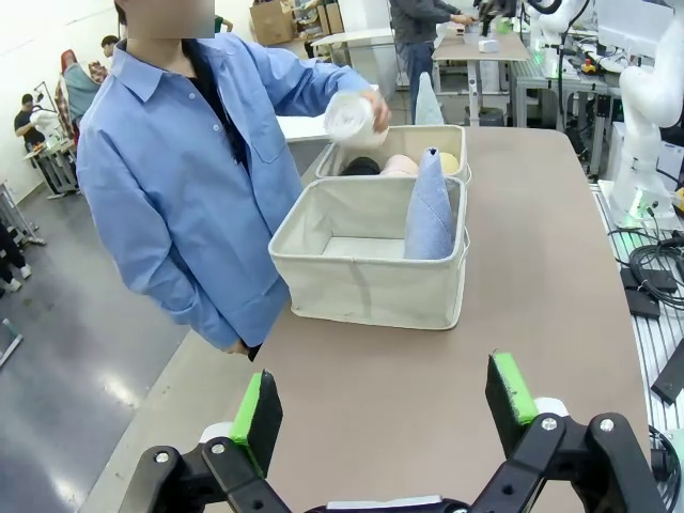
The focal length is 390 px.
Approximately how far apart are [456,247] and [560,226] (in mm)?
357

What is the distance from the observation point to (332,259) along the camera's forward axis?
1.734 feet

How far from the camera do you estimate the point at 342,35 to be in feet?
11.273

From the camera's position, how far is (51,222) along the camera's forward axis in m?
3.551

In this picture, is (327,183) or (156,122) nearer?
(156,122)

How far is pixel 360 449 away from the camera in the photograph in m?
0.453

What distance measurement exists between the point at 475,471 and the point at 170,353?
70.69 inches

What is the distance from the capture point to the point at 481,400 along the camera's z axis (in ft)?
1.541

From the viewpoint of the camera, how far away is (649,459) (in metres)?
0.333

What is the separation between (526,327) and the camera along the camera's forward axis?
539 millimetres

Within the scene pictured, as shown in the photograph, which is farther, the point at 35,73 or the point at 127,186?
the point at 35,73

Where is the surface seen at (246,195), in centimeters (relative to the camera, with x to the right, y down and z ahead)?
(-15.5, -10.9, 61.6)

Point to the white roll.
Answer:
(354,114)

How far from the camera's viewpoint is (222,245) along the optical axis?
599mm

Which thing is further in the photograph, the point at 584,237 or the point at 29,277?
the point at 29,277

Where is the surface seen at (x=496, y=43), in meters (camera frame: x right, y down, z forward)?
(0.879, -1.238, 1.831)

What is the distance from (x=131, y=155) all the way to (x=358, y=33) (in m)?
3.593

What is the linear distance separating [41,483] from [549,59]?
3578 mm
